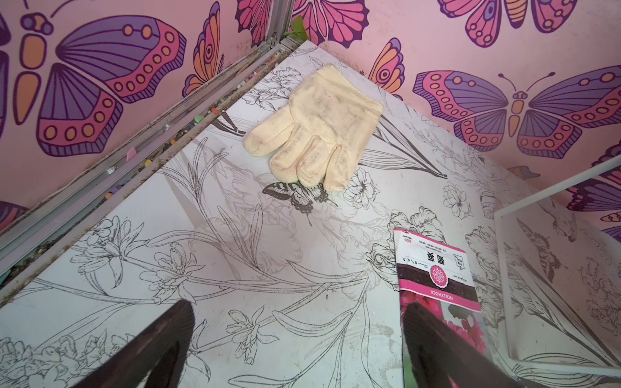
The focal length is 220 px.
- If you stretched a string from point (389, 299) straight to point (517, 316), how long would it be in mm? Digits only.
= 187
- Is point (321, 111) more distant from the camera than 100 mm?
= Yes
- Between point (491, 277) and point (420, 277), which is further from where the shot was taken?
= point (491, 277)
- Point (517, 316) vs point (389, 299): is the first one nearer the camera?
= No
- If I'm looking through this camera, how far away is point (113, 32) in mm? Digits only.
= 198
- What is the distance between point (420, 277) and point (113, 32), measured point to point in mm? Digits only.
= 389
- Kindly provide the distance between point (321, 111) and point (355, 307). I need it in mm. Digits only.
= 247
